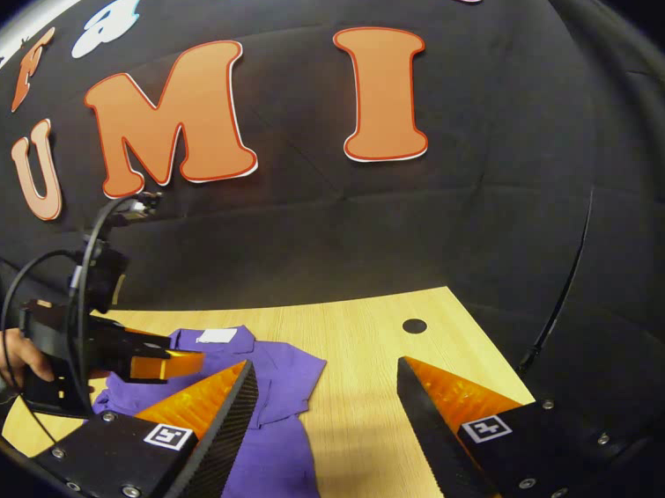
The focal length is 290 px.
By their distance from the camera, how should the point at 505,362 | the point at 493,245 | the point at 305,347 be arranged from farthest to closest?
the point at 493,245 > the point at 305,347 > the point at 505,362

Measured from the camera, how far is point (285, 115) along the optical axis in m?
0.46

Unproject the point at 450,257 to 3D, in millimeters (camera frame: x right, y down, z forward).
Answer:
(305, 25, 689)

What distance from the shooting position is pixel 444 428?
0.259 ft

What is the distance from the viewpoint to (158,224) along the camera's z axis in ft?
1.83

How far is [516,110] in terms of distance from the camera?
462 mm

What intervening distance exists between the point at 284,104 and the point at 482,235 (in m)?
0.56

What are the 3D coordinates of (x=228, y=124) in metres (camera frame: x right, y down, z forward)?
(-0.188, -0.260, 0.450)

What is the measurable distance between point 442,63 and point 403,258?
51.3 centimetres

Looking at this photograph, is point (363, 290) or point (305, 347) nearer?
point (305, 347)

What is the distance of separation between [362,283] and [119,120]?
2.366 ft

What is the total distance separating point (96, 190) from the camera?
0.48 meters

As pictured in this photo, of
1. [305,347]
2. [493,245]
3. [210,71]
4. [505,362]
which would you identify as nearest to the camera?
[210,71]

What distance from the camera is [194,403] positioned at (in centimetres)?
9.7

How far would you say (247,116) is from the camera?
448 millimetres

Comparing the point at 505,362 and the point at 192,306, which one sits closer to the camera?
the point at 505,362

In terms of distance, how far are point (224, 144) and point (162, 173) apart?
0.15 metres

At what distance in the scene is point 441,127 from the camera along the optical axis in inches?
19.35

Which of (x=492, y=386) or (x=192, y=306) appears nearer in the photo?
(x=492, y=386)

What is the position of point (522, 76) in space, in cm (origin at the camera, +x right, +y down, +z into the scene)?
(43.9, -43.8, 41.0)

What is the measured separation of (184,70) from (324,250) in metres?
0.53

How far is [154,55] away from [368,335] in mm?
816

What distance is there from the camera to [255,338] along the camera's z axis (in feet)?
2.04
